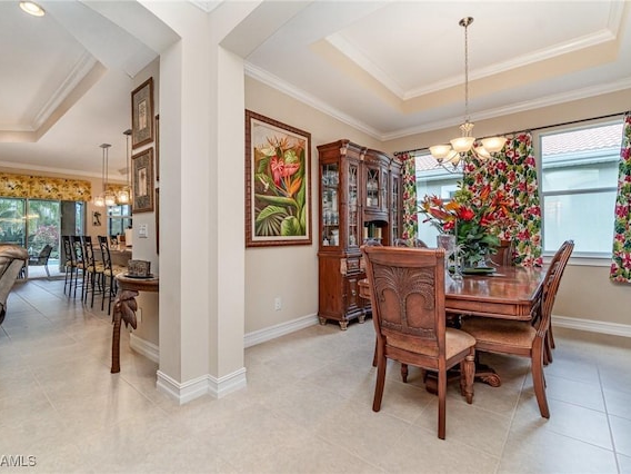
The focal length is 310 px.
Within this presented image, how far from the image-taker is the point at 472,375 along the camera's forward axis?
1981 millimetres

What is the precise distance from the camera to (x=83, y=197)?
25.6ft

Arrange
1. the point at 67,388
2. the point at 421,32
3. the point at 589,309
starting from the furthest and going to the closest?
the point at 589,309, the point at 421,32, the point at 67,388

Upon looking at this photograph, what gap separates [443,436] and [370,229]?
2.88 m

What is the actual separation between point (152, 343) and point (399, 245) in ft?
8.63

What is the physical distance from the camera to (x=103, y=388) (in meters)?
2.16

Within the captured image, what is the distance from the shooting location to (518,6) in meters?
2.58

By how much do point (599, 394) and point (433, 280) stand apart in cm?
161

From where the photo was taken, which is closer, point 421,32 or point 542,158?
point 421,32

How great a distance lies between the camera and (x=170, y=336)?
2.09m

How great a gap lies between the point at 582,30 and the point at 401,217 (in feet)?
9.04

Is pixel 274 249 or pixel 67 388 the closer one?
pixel 67 388

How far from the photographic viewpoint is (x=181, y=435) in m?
1.67

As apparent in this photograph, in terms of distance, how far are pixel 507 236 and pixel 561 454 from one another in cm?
284

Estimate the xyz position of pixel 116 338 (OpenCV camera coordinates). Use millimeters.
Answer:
(-1533, 782, 2383)

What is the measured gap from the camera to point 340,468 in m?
1.44

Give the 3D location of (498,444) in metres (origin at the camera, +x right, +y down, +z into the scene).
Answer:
(0.94, 1.07, 1.60)

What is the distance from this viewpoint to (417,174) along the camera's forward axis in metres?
4.87

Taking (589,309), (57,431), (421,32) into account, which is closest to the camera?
(57,431)

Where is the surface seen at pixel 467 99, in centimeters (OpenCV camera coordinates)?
(184, -166, 377)

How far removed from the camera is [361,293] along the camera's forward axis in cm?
225

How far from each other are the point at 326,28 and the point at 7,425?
3283mm

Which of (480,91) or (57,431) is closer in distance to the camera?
(57,431)
